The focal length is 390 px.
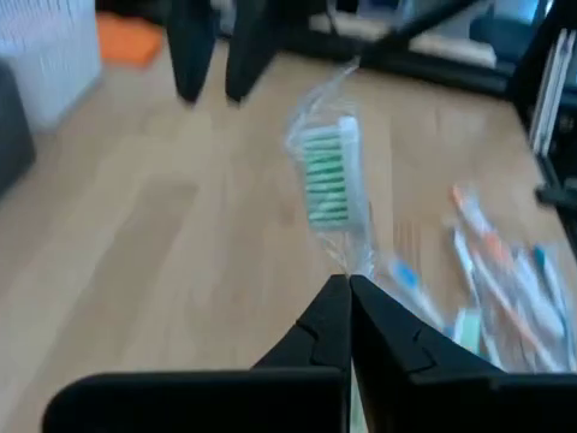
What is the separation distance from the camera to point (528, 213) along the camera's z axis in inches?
15.69

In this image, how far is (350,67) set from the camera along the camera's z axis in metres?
0.552

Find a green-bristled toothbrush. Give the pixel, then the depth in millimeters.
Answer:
(328, 178), 104 millimeters

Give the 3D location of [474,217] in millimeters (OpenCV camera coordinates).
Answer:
(183, 1, 373)

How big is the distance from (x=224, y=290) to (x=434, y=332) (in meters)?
0.246

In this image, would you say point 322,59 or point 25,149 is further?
point 322,59

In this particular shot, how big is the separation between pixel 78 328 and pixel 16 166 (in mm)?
163

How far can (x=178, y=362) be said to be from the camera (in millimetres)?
263

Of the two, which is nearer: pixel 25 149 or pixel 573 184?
pixel 25 149

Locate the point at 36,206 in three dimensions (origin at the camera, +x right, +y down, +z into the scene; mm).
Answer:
(-210, -8, 335)

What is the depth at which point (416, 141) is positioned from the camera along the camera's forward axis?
45.9 centimetres

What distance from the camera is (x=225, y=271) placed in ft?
1.027

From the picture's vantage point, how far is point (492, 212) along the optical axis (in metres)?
0.392

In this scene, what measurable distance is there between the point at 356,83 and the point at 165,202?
320 millimetres

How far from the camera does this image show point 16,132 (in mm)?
331

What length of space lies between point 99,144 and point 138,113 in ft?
0.202

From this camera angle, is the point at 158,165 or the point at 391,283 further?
the point at 158,165

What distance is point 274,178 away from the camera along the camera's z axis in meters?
0.389
